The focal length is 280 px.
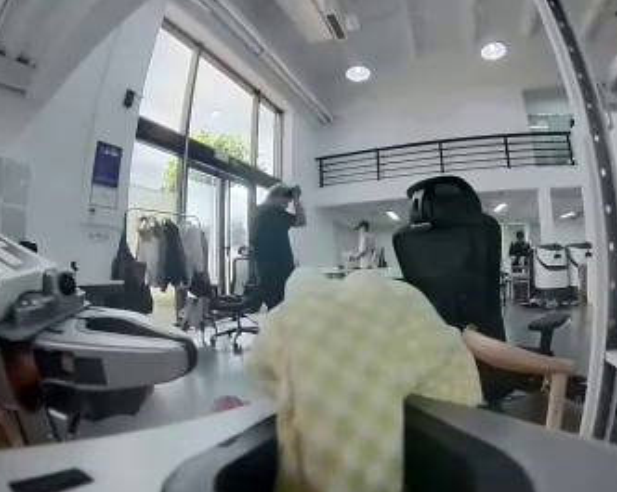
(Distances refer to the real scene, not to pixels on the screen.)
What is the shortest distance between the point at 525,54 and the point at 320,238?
669.2 centimetres

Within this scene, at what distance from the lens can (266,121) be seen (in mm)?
5928

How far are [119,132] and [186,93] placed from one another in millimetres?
1604

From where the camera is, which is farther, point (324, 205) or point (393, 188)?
point (324, 205)

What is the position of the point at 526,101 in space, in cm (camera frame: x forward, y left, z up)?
(490.7, -493.0, 346.4)

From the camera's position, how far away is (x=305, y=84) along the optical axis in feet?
19.43

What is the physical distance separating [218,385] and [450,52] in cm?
771.5

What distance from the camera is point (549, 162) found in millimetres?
4552

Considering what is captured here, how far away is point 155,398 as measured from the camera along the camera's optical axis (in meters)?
1.90

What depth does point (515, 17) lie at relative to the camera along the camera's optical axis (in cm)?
398.9

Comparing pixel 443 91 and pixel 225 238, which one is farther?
pixel 443 91

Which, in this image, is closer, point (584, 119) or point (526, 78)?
point (584, 119)

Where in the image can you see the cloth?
(344,372)

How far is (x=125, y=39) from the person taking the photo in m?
2.66

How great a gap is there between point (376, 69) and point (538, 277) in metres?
5.96

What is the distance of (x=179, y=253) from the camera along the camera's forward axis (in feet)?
10.39

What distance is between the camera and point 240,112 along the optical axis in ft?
16.79

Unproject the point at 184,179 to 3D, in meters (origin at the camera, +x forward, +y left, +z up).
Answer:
(3.943, 1.804, 0.967)
